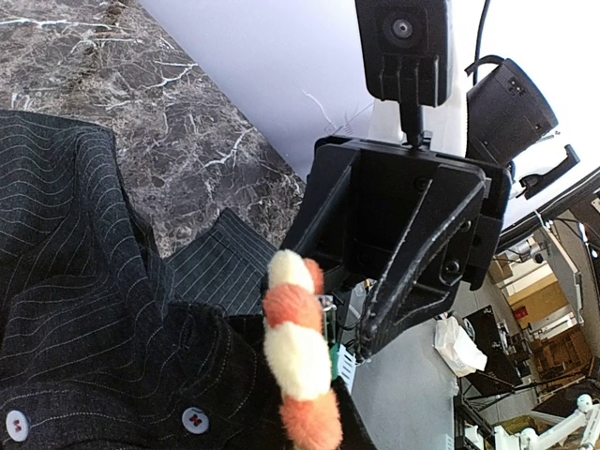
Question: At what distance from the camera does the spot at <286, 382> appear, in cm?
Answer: 5.6 cm

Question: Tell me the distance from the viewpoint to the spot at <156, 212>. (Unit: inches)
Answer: 12.9 in

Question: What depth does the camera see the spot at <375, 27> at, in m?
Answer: 0.109 m

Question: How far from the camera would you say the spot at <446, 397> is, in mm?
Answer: 611 mm

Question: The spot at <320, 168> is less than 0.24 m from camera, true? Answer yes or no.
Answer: Yes

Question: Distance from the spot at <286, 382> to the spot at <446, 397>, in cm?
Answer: 75.3 cm

